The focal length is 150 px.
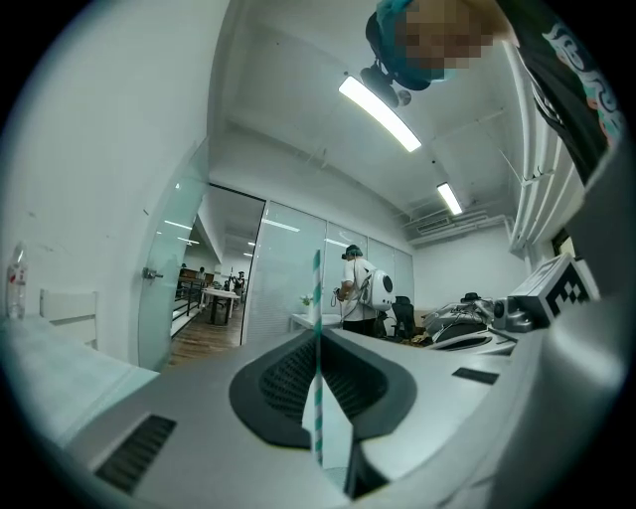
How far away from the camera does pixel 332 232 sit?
2664mm

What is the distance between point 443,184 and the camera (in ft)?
6.261

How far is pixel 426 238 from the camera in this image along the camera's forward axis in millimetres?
3824

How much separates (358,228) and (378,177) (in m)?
1.147

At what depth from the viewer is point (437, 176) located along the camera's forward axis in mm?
2413

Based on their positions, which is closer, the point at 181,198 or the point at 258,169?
the point at 181,198

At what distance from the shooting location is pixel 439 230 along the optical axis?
343.9 centimetres

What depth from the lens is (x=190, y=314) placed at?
9.417ft

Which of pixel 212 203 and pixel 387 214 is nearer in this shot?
pixel 212 203

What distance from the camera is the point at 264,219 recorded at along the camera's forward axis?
6.743ft

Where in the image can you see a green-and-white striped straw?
(318, 289)

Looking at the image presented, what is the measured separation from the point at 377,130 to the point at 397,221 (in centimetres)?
290.6

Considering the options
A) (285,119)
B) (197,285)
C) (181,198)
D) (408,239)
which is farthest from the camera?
(408,239)

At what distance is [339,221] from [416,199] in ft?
7.279

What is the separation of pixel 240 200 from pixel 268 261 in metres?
1.113

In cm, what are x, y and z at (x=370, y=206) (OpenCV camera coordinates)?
(131.3, -114.6, 348.7)

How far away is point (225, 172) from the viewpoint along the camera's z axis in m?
1.843

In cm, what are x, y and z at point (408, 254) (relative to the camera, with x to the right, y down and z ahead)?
(281.0, 3.7, 415.9)
